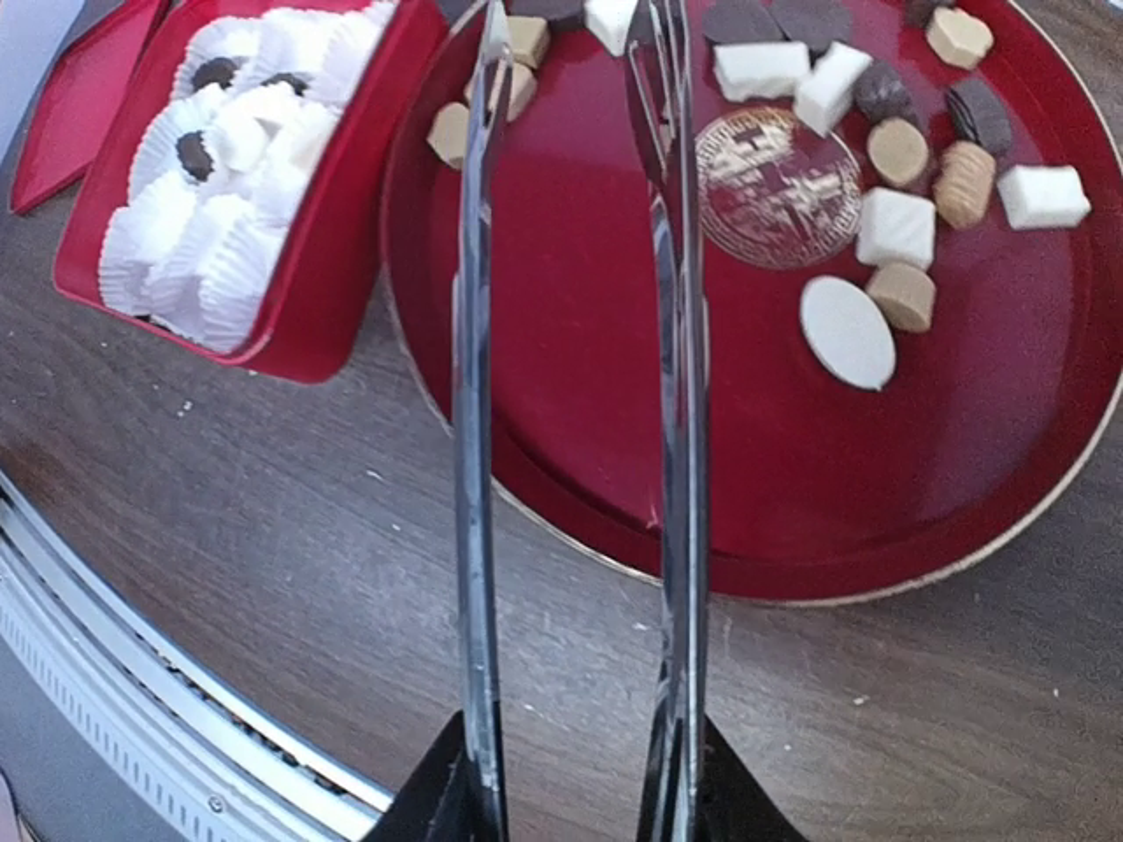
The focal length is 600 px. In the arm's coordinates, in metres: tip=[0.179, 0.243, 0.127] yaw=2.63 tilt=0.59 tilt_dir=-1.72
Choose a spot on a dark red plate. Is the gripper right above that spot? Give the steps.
Dark red plate: at (851, 495)
Going straight down, the gripper lands at: (655, 610)
Error right in the image: about 0.071 m
Error up in the image: about 0.039 m
Image right, in the arm's axes = (cos(yaw), sin(yaw)) = (cos(2.63), sin(2.63)) = (-0.872, 0.490)
Image up, in the arm's axes = (-sin(yaw), cos(yaw)) = (-0.490, -0.872)
Move = error right * image right + error up * image up = 0.071 * (-0.872, 0.490) + 0.039 * (-0.490, -0.872) = (-0.081, 0.001) m
Target = tip + move = (0.179, 0.243) + (-0.081, 0.001) = (0.098, 0.244) m
Length of the move = sqrt((-0.081)^2 + 0.001^2) = 0.081 m
Lined up (within 0.02 m)? 0.081 >= 0.02, so no
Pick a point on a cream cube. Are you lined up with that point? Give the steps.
Cream cube: at (899, 220)
Going straight down, the gripper lands at: (655, 610)
Error right in the image: about 0.095 m
Error up in the image: about 0.133 m
Image right, in the arm's axes = (cos(yaw), sin(yaw)) = (cos(2.63), sin(2.63)) = (-0.872, 0.490)
Image up, in the arm's axes = (-sin(yaw), cos(yaw)) = (-0.490, -0.872)
Move = error right * image right + error up * image up = 0.095 * (-0.872, 0.490) + 0.133 * (-0.490, -0.872) = (-0.148, -0.069) m
Target = tip + move = (0.179, 0.243) + (-0.148, -0.069) = (0.031, 0.174) m
Length of the move = sqrt((-0.148)^2 + (-0.069)^2) = 0.163 m
Lined up (within 0.02 m)? 0.163 >= 0.02, so no
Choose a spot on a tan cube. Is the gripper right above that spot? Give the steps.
Tan cube: at (450, 127)
Going straight down, the gripper lands at: (655, 610)
Error right in the image: about -0.072 m
Error up in the image: about 0.190 m
Image right, in the arm's axes = (cos(yaw), sin(yaw)) = (cos(2.63), sin(2.63)) = (-0.872, 0.490)
Image up, in the arm's axes = (-sin(yaw), cos(yaw)) = (-0.490, -0.872)
Move = error right * image right + error up * image up = -0.072 * (-0.872, 0.490) + 0.190 * (-0.490, -0.872) = (-0.030, -0.201) m
Target = tip + move = (0.179, 0.243) + (-0.030, -0.201) = (0.149, 0.042) m
Length of the move = sqrt((-0.030)^2 + (-0.201)^2) = 0.203 m
Lined up (within 0.02 m)? 0.203 >= 0.02, so no
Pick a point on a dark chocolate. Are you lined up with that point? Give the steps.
Dark chocolate: at (979, 121)
Going straight down, the gripper lands at: (655, 610)
Error right in the image: about 0.138 m
Error up in the image: about 0.173 m
Image right, in the arm's axes = (cos(yaw), sin(yaw)) = (cos(2.63), sin(2.63)) = (-0.872, 0.490)
Image up, in the arm's axes = (-sin(yaw), cos(yaw)) = (-0.490, -0.872)
Move = error right * image right + error up * image up = 0.138 * (-0.872, 0.490) + 0.173 * (-0.490, -0.872) = (-0.205, -0.083) m
Target = tip + move = (0.179, 0.243) + (-0.205, -0.083) = (-0.026, 0.160) m
Length of the move = sqrt((-0.205)^2 + (-0.083)^2) = 0.221 m
Lined up (within 0.02 m)? 0.221 >= 0.02, so no
